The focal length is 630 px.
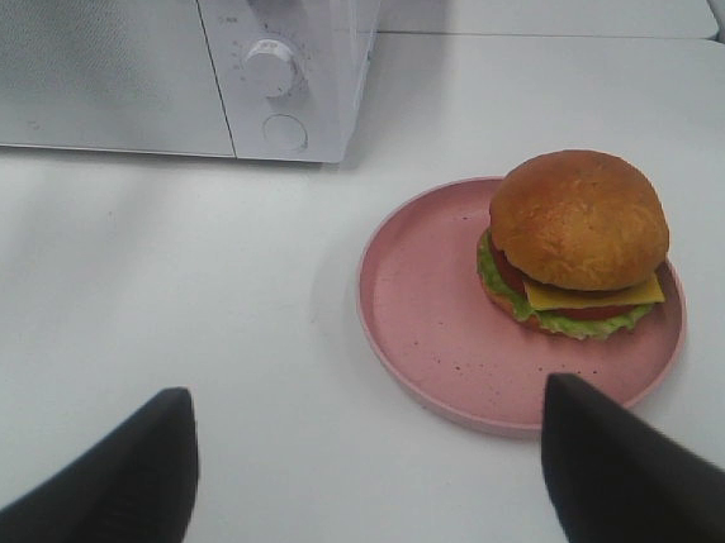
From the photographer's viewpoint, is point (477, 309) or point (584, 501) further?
point (477, 309)

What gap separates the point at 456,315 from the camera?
439mm

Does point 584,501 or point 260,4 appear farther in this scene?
point 260,4

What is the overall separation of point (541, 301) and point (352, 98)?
0.252 m

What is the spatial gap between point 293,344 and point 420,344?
8.6 centimetres

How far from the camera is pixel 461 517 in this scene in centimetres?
35.5

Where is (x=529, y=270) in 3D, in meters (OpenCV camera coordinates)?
(0.101, -0.001, 0.384)

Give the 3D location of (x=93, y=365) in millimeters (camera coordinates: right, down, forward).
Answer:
(-179, 62, 425)

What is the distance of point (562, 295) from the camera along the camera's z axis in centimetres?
39.2

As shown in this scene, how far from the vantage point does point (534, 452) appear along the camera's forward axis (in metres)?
0.378

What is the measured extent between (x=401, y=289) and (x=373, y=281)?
2.1cm

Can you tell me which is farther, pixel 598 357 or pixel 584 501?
pixel 598 357

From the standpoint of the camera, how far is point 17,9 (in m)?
0.444

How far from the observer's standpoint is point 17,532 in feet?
0.238

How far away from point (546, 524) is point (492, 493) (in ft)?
0.105

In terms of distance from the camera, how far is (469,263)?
18.46 inches

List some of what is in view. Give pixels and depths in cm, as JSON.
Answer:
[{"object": "burger", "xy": [576, 241], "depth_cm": 36.5}]

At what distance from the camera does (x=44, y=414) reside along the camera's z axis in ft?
1.322
